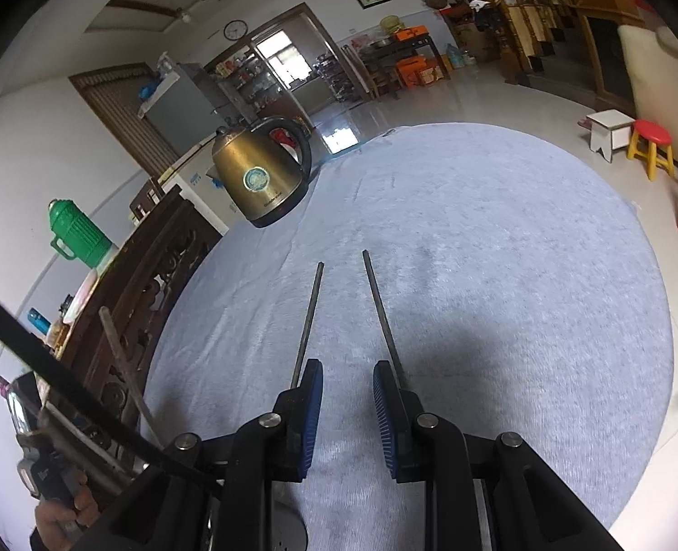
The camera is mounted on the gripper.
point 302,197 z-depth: 57.9 centimetres.
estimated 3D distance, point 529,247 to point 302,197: 46.0 centimetres.
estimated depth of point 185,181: 147.7 centimetres.
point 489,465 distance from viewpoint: 5.8 centimetres.
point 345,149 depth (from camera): 65.7 centimetres.
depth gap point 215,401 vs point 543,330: 14.3 centimetres.
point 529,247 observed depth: 22.7 centimetres.
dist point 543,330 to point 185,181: 182.9 centimetres.
